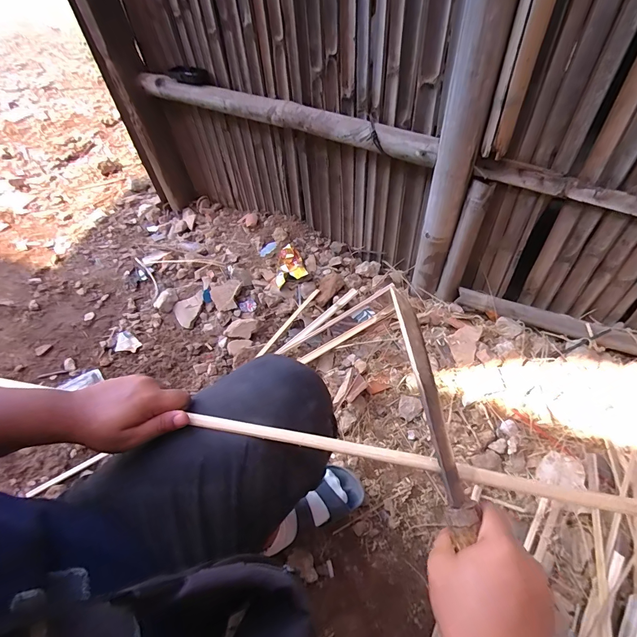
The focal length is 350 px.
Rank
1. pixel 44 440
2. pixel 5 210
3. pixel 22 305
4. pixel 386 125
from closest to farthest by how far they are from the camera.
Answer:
pixel 44 440 → pixel 386 125 → pixel 22 305 → pixel 5 210

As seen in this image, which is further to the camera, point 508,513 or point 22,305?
point 22,305

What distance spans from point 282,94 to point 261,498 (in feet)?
2.915

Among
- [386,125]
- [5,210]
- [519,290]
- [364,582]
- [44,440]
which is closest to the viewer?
[44,440]

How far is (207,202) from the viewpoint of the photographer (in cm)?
129.0

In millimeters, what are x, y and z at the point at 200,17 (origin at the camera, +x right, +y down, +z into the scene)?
(-263, -673, 791)

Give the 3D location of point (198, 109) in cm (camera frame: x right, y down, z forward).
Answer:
(-33.2, -58.1, 98.0)

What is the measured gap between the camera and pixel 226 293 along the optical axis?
3.252ft

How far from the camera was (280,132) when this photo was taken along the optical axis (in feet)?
3.081

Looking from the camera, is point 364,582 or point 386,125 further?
point 386,125

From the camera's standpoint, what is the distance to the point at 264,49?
2.708 feet

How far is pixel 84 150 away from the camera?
1699mm

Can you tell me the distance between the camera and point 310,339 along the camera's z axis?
922 millimetres

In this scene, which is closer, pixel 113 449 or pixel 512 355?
pixel 113 449

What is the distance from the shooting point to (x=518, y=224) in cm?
75.6

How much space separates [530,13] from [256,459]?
0.724 m

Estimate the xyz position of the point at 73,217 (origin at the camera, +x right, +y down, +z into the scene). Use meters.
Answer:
(-0.963, -0.397, 1.390)

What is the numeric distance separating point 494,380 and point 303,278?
1.832ft

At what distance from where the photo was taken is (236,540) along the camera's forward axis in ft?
1.235

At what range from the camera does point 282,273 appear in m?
1.007

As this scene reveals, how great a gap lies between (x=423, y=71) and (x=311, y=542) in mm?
946

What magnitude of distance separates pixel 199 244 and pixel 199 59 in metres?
0.498

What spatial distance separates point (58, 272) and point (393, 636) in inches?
53.79
